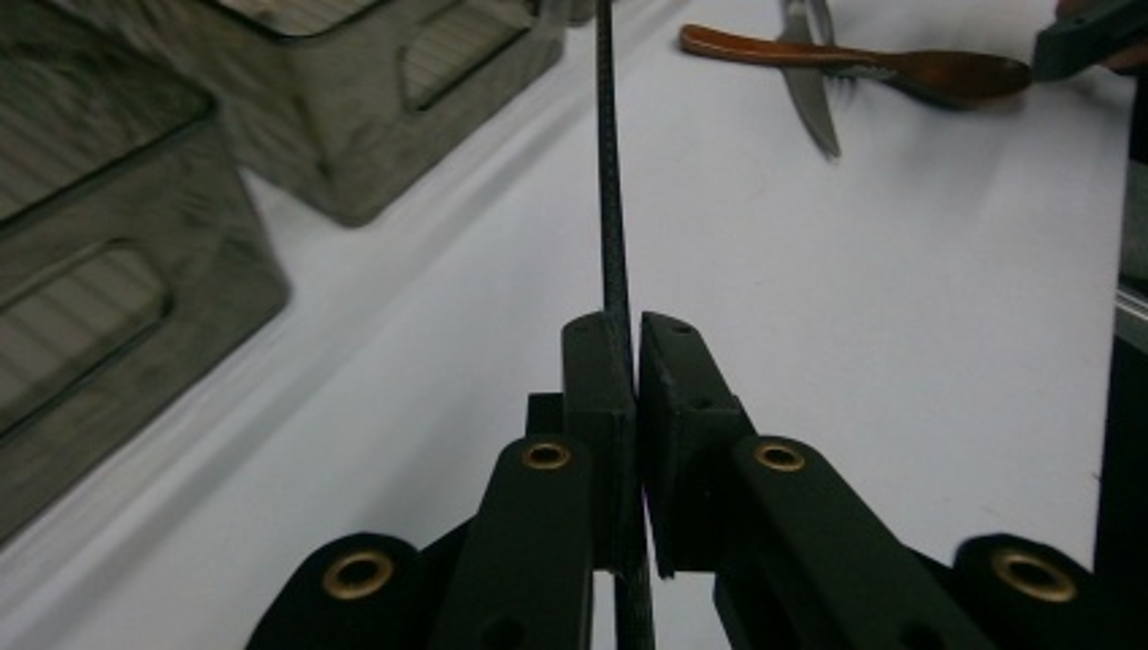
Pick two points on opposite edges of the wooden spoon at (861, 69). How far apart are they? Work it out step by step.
Real size ≈ 17.0 cm
Endpoints: (692, 53), (1026, 86)
Size in the image = √((1026 - 692)² + (86 - 53)²) = 336 px
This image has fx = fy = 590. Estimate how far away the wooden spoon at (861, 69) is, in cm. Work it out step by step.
Depth = focal length · real size / size in the image = 590 · 17.0 / 336 = 29.9 cm
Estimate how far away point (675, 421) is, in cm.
7.7
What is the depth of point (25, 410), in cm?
13.8
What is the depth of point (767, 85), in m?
0.298
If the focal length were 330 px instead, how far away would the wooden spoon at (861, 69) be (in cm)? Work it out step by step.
Depth = focal length · real size / size in the image = 330 · 17.0 / 336 = 16.7 cm
